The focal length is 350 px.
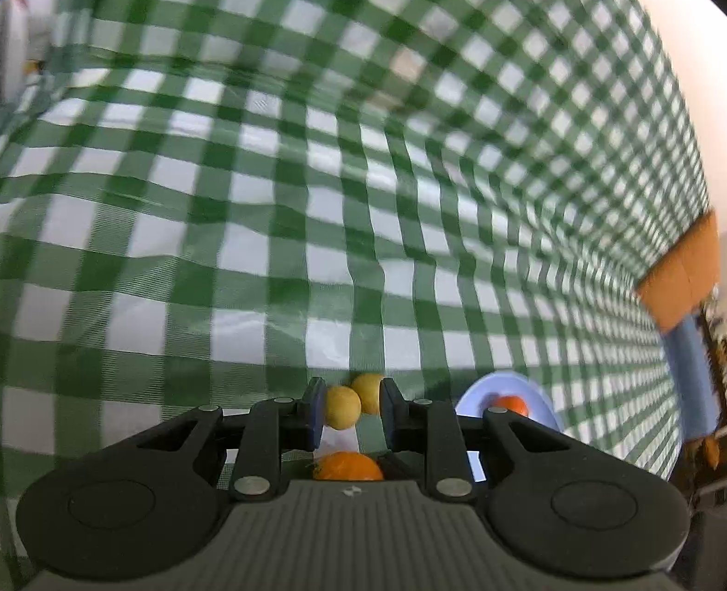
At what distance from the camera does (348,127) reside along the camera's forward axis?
0.33m

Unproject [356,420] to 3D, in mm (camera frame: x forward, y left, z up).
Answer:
(196, 4, -75)

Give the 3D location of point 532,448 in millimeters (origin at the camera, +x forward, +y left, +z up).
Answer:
(77, -45, -40)

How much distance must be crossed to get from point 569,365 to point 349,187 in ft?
1.18

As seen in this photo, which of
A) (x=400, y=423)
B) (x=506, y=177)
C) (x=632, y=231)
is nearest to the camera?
(x=400, y=423)

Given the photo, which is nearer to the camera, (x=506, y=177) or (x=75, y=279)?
(x=75, y=279)

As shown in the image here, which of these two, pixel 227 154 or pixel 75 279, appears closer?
pixel 75 279

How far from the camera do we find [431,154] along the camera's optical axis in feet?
1.29

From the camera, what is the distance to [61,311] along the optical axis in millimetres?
129

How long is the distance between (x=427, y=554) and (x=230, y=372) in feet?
0.53

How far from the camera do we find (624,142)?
0.42 m

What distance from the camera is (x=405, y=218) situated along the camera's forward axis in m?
0.32

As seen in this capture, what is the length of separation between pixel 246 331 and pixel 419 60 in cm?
31.8

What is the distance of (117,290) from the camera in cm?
15.4

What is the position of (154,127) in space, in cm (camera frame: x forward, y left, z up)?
(20.9, 16.2, 13.3)

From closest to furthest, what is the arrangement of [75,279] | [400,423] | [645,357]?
1. [400,423]
2. [75,279]
3. [645,357]

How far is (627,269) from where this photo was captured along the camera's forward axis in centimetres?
78.0

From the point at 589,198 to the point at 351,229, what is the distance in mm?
515

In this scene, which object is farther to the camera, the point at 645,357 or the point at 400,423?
the point at 645,357

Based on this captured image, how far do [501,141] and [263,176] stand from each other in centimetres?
33.1

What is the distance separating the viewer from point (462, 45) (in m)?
0.29

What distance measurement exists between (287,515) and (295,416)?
0.05m

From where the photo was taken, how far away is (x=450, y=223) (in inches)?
14.03
